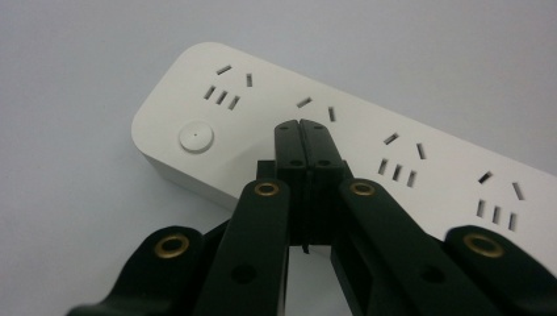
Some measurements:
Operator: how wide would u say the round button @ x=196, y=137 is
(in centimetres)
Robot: 1.5 centimetres
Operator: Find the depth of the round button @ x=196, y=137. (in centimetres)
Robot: 12.3 centimetres
